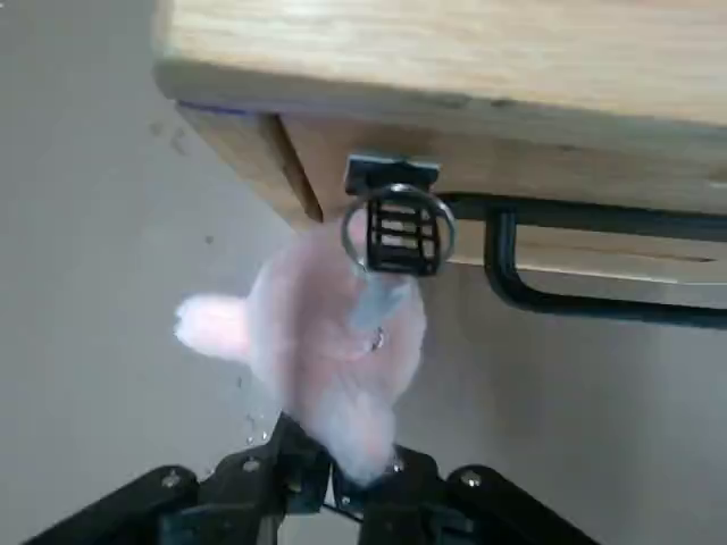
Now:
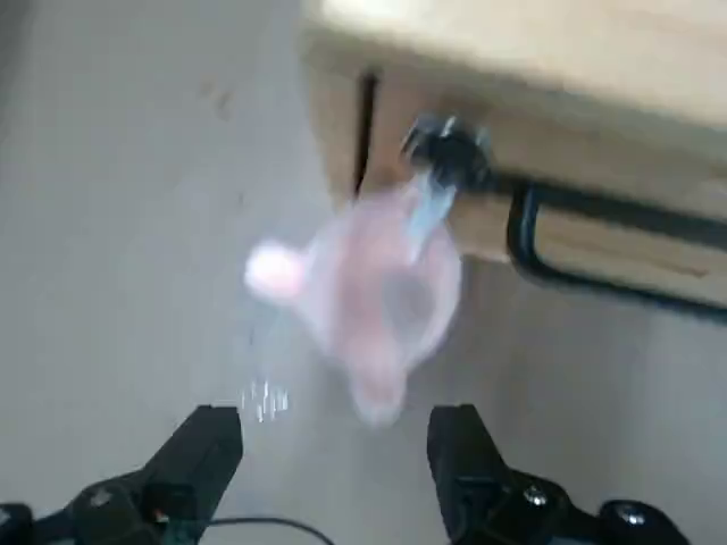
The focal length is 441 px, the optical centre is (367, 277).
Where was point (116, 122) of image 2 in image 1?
[70, 175]
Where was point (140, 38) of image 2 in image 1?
[84, 84]
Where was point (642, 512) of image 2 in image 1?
on the gripper
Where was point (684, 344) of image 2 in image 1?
[695, 328]
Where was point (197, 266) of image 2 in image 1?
[173, 314]
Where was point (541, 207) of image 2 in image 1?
[519, 224]
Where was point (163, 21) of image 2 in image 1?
[106, 64]
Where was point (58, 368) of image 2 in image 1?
[39, 442]
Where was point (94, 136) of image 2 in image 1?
[49, 193]
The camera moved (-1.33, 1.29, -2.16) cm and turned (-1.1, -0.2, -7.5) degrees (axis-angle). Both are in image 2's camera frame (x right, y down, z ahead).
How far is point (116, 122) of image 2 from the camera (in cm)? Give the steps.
Match in image 1: (70, 175)
Lens distortion: small
Without the rotation = (70, 175) rotated by (1.1, 0.2, 7.5) degrees = (87, 128)
Disparity in x = 87 - 116 = -29 px
Pixels from centre = 87 - 367 = -280 px
Depth = (focal length * move right - pixels from centre * move ahead) / disparity = (441 * (-1.33) - (-280) * (-2.16)) / (-29) = (-586.53 - 604.8) / (-29) = -1191.33 / (-29) = 41.1 cm
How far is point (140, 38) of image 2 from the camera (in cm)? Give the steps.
Match in image 1: (84, 84)
Lens distortion: small
Without the rotation = (84, 84) rotated by (1.1, 0.2, 7.5) degrees = (112, 39)
Disparity in x = 112 - 140 = -28 px
Pixels from centre = 112 - 367 = -255 px
Depth = (focal length * move right - pixels from centre * move ahead) / disparity = (441 * (-1.33) - (-255) * (-2.16)) / (-28) = (-586.53 - 550.8) / (-28) = -1137.33 / (-28) = 40.6 cm
